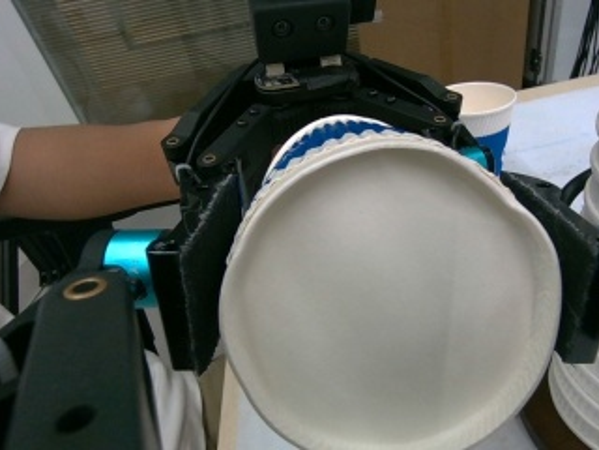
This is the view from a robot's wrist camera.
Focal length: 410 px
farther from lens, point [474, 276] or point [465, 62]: point [465, 62]
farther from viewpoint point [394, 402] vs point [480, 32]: point [480, 32]
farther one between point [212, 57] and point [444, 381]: point [212, 57]
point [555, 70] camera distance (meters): 1.81
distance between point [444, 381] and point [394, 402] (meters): 0.01
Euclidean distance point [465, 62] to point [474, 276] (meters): 2.06
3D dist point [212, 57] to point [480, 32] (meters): 1.42
